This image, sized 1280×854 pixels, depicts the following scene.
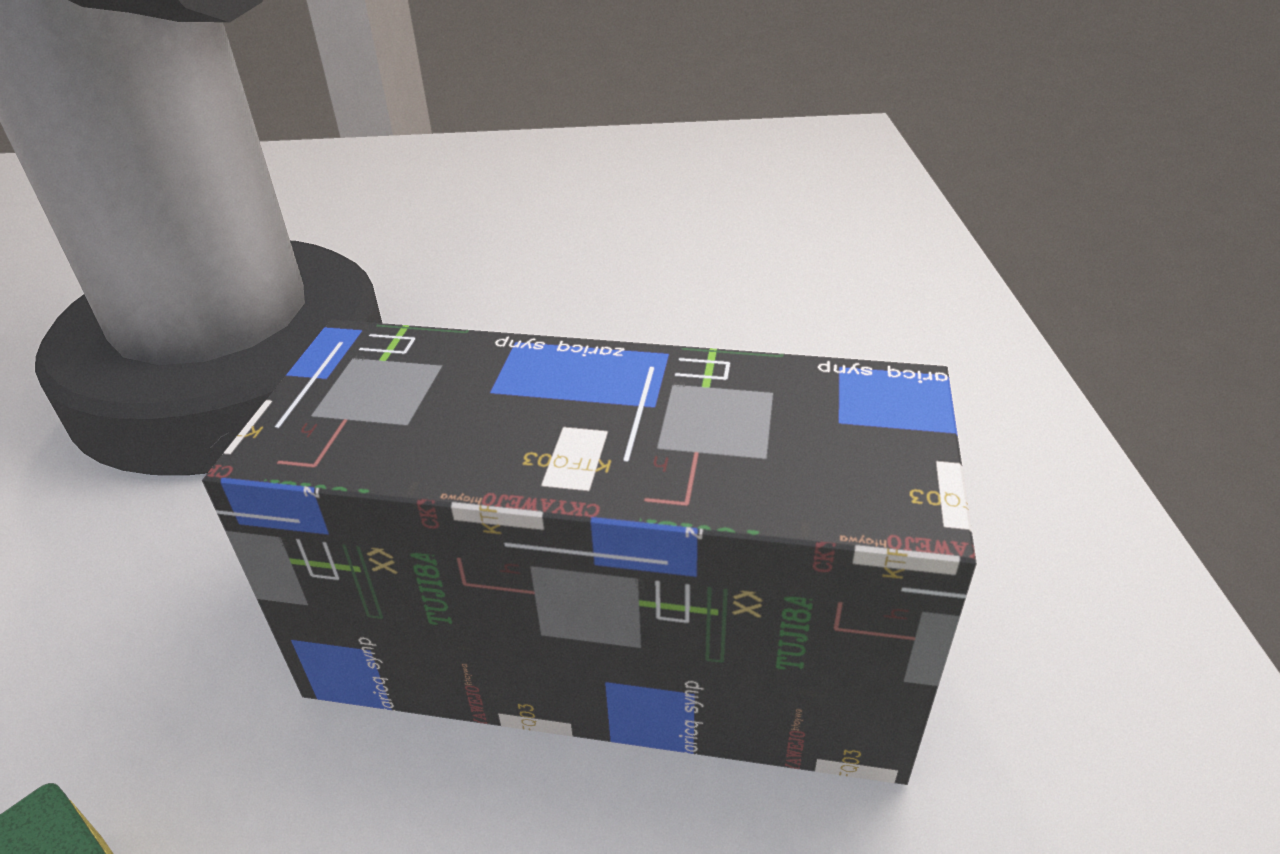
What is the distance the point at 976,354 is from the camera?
38.6cm

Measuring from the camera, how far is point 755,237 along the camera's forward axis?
0.473m

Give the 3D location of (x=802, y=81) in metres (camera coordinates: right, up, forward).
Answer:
(0.499, 1.061, 2.756)

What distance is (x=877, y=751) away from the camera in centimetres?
22.9

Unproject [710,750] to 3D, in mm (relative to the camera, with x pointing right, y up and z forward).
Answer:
(19, -87, 242)

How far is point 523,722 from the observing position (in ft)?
0.820

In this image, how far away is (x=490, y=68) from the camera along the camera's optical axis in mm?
2936

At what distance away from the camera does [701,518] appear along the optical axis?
0.192m

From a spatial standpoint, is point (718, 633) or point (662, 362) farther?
point (662, 362)

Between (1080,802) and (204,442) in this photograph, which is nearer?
(1080,802)

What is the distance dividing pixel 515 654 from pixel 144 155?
203 mm

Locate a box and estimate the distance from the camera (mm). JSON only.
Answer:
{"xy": [611, 539], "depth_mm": 196}

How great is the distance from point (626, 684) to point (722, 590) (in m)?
0.047

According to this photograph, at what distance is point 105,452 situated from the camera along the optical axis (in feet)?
1.096

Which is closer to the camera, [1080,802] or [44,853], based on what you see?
[44,853]

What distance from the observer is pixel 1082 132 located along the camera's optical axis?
2.391 m

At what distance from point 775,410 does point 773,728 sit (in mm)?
82

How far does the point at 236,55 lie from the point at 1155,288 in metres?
2.953
